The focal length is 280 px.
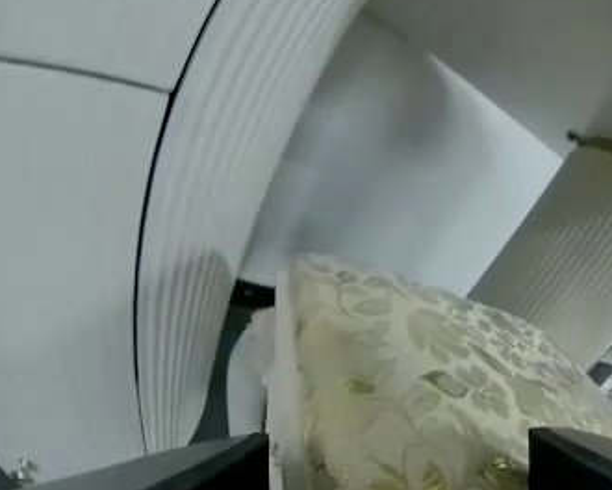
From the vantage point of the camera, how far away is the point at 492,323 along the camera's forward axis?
0.538 ft

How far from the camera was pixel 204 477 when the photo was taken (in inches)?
2.68

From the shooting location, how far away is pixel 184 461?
0.249 ft

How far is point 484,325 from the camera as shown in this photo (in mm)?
157
